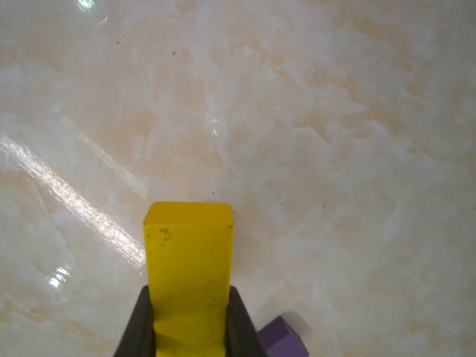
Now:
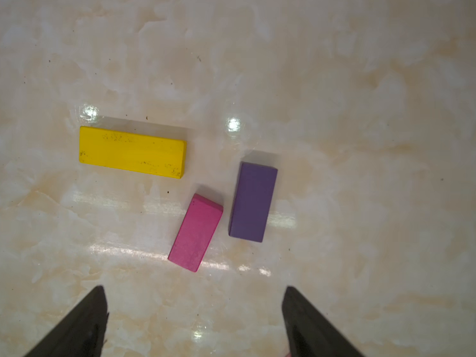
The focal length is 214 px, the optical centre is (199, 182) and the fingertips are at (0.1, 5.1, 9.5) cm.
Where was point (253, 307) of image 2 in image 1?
out of view
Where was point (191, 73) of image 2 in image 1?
[306, 211]
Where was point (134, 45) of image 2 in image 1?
[280, 135]
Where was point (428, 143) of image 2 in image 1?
out of view
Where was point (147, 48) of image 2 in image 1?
[289, 151]
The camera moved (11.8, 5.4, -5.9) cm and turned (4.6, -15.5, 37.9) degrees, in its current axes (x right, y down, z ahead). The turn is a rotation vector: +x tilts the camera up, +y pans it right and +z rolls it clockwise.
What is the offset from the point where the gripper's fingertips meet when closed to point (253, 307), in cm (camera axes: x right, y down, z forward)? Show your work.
Match in image 1: out of view, so can't triangulate
Depth by eye: about 21.2 cm
Right of the camera: about 5.3 cm
Down from the camera: about 11.6 cm
From the fingertips = (right, down, depth) - fingertips = (5.3, 11.6, 21.2) - (0.1, 5.1, 9.5) = (5.2, 6.5, 11.7) cm
Would the fingertips close on that exact spot? no
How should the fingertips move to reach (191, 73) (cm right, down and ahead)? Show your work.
Match in image 1: (306, 211)
Lens distortion: small
With the camera's turn undone = (306, 211) rotated by (-4.6, 15.5, -37.9) degrees = (388, 127)
Disparity in x = 388 - 191 = 197 px
Pixels from centre = 388 - 199 = 189 px
Depth = (focal length * move right - pixels from centre * move ahead) / disparity = (214 * 11.8 - 189 * (-5.9)) / 197 = (2525.2 - (-1115.1)) / 197 = 3640.3 / 197 = 18.5 cm
Right of the camera: about -0.7 cm
Down from the camera: about -8.7 cm
From the fingertips = (right, down, depth) - fingertips = (-0.7, -8.7, 18.5) - (0.1, 5.1, 9.5) = (-0.8, -13.8, 9.0) cm
Would the fingertips close on that exact spot? no
